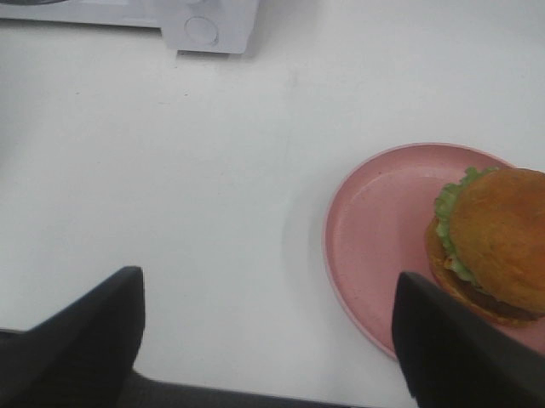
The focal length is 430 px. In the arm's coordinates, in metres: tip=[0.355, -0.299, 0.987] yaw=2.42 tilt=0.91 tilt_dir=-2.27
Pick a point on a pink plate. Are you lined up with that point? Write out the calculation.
Pink plate: pixel (375, 230)
Going straight down, the gripper lands at: (274, 392)
Error right in the picture ≈ 0.091 m
Error up in the picture ≈ 0.128 m
Picture right, in the arm's axes = (cos(yaw), sin(yaw)) = (cos(2.42), sin(2.42)) = (-0.751, 0.661)
Picture up, in the arm's axes = (-sin(yaw), cos(yaw)) = (-0.661, -0.751)
Move = error right × picture right + error up × picture up = 0.091 × (-0.751, 0.661) + 0.128 × (-0.661, -0.751) = (-0.153, -0.036) m
New position = tip + move = (0.355, -0.299) + (-0.153, -0.036) = (0.202, -0.335) m
Length of the move = √((-0.153)² + (-0.036)²) = 0.157 m
Lined up (within 0.02 m)? 0.157 ≥ 0.02, so no
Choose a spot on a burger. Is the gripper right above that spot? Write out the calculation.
Burger: pixel (499, 238)
Going straight down, the gripper lands at: (274, 392)
Error right in the picture ≈ 0.156 m
Error up in the picture ≈ 0.086 m
Picture right, in the arm's axes = (cos(yaw), sin(yaw)) = (cos(2.42), sin(2.42)) = (-0.751, 0.661)
Picture up, in the arm's axes = (-sin(yaw), cos(yaw)) = (-0.661, -0.751)
Move = error right × picture right + error up × picture up = 0.156 × (-0.751, 0.661) + 0.086 × (-0.661, -0.751) = (-0.174, 0.039) m
New position = tip + move = (0.355, -0.299) + (-0.174, 0.039) = (0.181, -0.260) m
Length of the move = √((-0.174)² + 0.039²) = 0.178 m
Lined up (within 0.02 m)? 0.178 ≥ 0.02, so no
